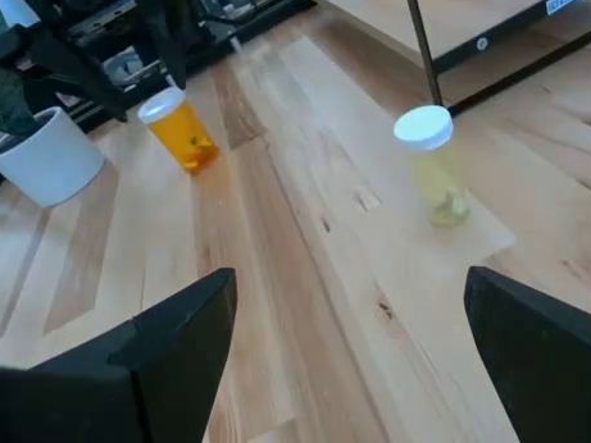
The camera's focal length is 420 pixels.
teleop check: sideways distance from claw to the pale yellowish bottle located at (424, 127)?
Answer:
right: 4.1 cm
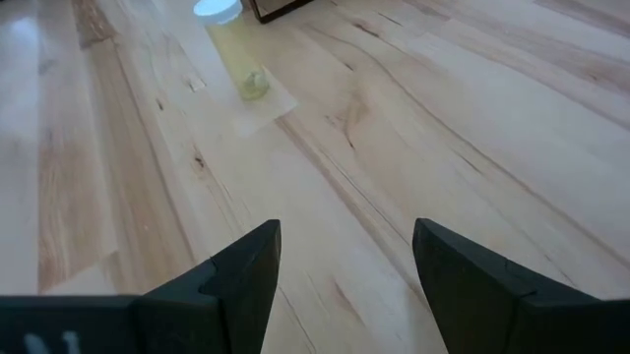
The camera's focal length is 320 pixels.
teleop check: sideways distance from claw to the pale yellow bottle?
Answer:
left: 5.8 cm
